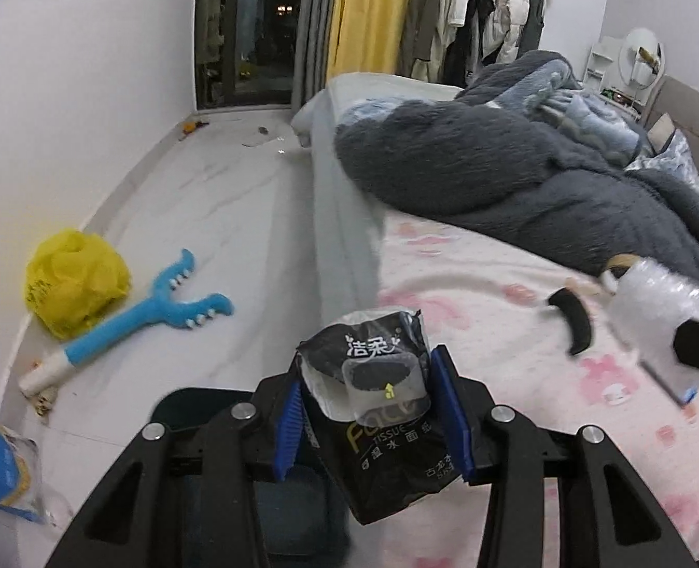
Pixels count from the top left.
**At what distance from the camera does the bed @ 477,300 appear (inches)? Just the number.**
8.9

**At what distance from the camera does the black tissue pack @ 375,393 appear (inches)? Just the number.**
3.6

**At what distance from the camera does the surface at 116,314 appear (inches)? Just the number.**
27.4

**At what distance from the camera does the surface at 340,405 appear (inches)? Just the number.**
3.6

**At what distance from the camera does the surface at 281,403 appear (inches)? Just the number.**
3.3

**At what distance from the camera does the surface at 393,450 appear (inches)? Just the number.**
3.6

